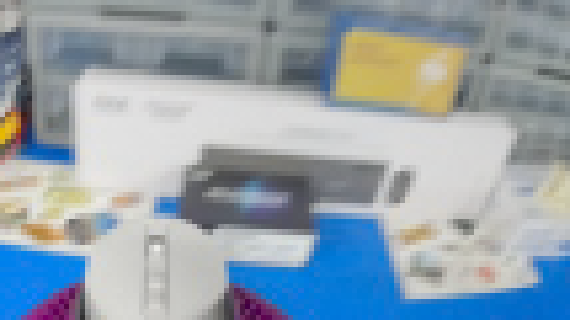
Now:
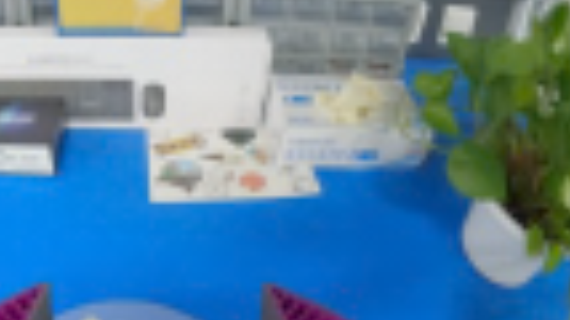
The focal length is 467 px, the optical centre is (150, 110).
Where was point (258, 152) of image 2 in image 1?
[486, 242]
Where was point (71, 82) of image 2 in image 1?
[323, 161]
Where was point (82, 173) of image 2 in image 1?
[330, 265]
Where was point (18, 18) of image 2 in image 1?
[262, 77]
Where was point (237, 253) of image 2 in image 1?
out of view
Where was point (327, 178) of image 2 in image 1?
[544, 268]
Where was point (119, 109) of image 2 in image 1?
[362, 193]
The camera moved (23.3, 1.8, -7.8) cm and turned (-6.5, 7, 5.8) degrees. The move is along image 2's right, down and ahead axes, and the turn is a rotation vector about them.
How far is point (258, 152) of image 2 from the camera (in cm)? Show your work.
In image 1: (486, 242)
Lens distortion: too large to triangulate
Depth ≈ 59.7 cm
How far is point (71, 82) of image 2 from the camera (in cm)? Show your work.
In image 1: (323, 161)
Lens distortion: too large to triangulate
Depth ≈ 59.0 cm
